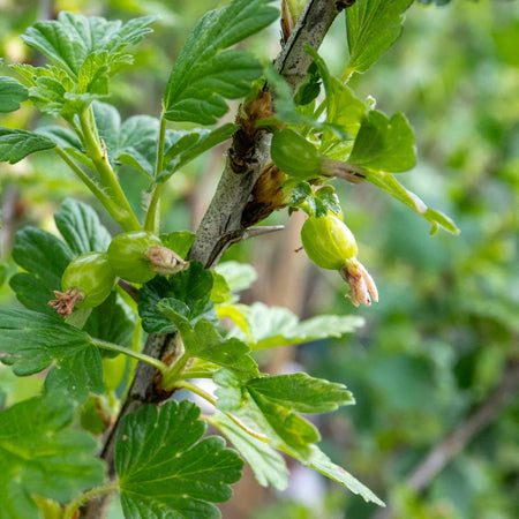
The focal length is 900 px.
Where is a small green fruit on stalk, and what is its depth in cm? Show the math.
Pixel: (338, 255)
Endpoints: (309, 217), (375, 301)
Size in the image = √((375 − 309)² + (301 − 217)²) = 107 px
Real size ≈ 1.8 cm
Depth = focal length × real size ÷ size in the image = 900 × 1.8 ÷ 107 = 15.1 cm
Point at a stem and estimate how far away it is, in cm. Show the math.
Pixel: (107, 174)
Endpoints: (81, 113), (130, 230)
Size in the image = √((130 − 81)² + (230 − 113)²) = 127 px
Real size ≈ 2.2 cm
Depth = focal length × real size ÷ size in the image = 900 × 2.2 ÷ 127 = 15.6 cm
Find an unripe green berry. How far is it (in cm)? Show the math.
Pixel: (142, 256)
Endpoints: (108, 250), (187, 264)
Size in the image = √((187 − 108)² + (264 − 250)²) = 80 px
Real size ≈ 1.3 cm
Depth = focal length × real size ÷ size in the image = 900 × 1.3 ÷ 80 = 14.6 cm
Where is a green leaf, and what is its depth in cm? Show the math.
Pixel: (85, 39)
Endpoints: (25, 43), (150, 31)
Size in the image = √((150 − 25)² + (43 − 31)²) = 126 px
Real size ≈ 2.2 cm
Depth = focal length × real size ÷ size in the image = 900 × 2.2 ÷ 126 = 15.7 cm
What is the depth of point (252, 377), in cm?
14.8
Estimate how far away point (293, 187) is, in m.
0.151
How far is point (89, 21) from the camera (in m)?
0.170
